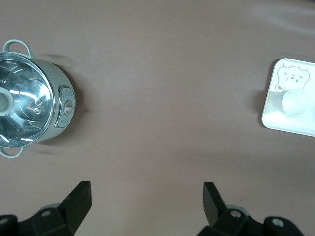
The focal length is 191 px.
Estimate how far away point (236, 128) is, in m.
0.616
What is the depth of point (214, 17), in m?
0.580
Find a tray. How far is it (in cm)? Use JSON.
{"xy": [280, 118], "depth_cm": 60.0}
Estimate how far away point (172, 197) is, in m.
0.644
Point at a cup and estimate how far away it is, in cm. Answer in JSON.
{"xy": [294, 102], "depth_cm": 53.9}
